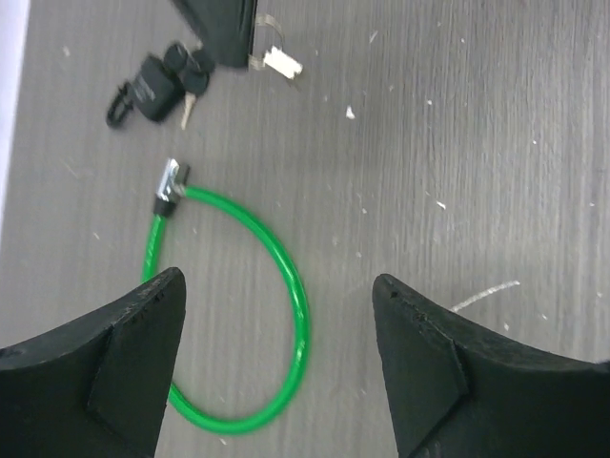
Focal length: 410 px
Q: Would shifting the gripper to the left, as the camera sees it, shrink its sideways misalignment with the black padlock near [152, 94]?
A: Yes.
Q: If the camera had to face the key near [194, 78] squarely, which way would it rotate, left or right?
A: Left.
